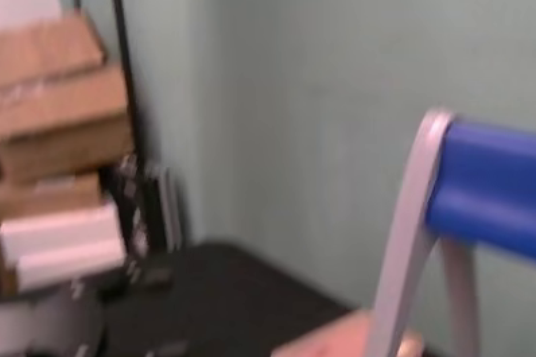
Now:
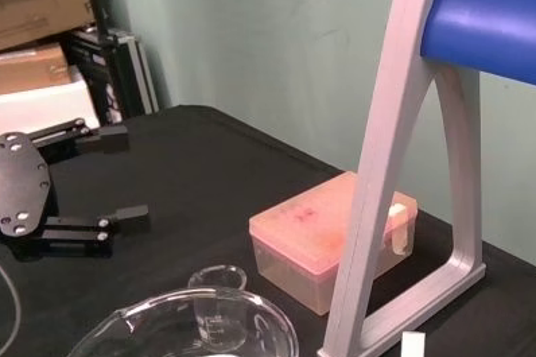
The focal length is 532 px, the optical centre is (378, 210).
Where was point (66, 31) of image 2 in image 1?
[104, 161]
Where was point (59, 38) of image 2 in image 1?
[97, 168]
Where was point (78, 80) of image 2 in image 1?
[109, 203]
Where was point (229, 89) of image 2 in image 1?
[249, 219]
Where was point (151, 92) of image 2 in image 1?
[175, 216]
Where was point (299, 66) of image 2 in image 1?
[316, 202]
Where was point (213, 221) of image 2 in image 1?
[234, 354]
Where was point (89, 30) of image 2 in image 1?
[125, 159]
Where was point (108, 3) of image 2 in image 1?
[144, 138]
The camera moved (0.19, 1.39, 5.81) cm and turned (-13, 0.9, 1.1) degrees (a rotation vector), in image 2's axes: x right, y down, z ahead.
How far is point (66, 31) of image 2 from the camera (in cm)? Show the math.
In image 1: (104, 161)
Lens distortion: small
With the camera's turn undone = (104, 161) rotated by (13, -0.9, -1.1) degrees = (78, 39)
Disparity in x = 78 - 66 = 12 px
Pixels from centre = 78 - 378 = -300 px
Depth = (focal length × move right - pixels from centre × move ahead) / disparity = (532 × 0.19 - (-300) × 5.81) / 12 = (101.08 - (-1743)) / 12 = 1844.08 / 12 = 153.7 cm
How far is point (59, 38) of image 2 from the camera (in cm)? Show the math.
In image 1: (97, 168)
Lens distortion: small
With the camera's turn undone = (97, 168) rotated by (13, -0.9, -1.1) degrees = (71, 47)
Disparity in x = 71 - 59 = 12 px
Pixels from centre = 71 - 378 = -307 px
Depth = (focal length × move right - pixels from centre × move ahead) / disparity = (532 × 0.19 - (-307) × 5.81) / 12 = (101.08 - (-1783.67)) / 12 = 1884.75 / 12 = 157.1 cm
